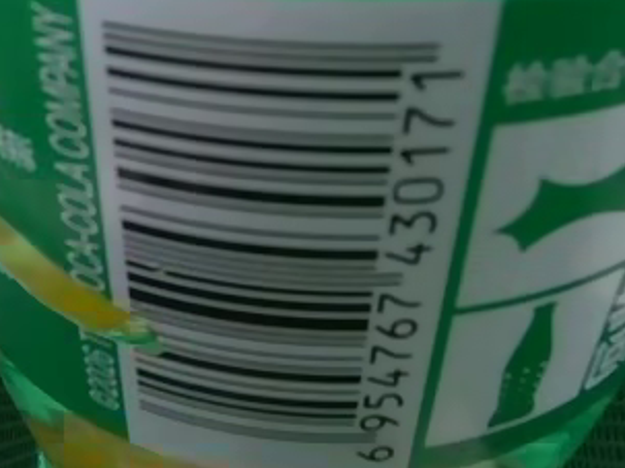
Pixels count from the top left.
<question>I'd like the distance from the camera to the labelled bottle seen at x=364, y=168. Answer in millimeters.</question>
<answer>49</answer>
<question>Could you tell me how far apart the labelled bottle seen at x=364, y=168 and point x=203, y=73 really are in millimeters?</question>
<answer>11</answer>
<question>Taking 30mm as the threshold, is point x=310, y=425 beyond it from the camera?</question>
<answer>yes</answer>
<question>What's the 3D distance point x=310, y=425 to point x=89, y=433 in millimeters?</question>
<answer>17</answer>
<question>Is it the case that point x=326, y=128 lies farther from the camera than point x=560, y=431?</question>
<answer>no</answer>
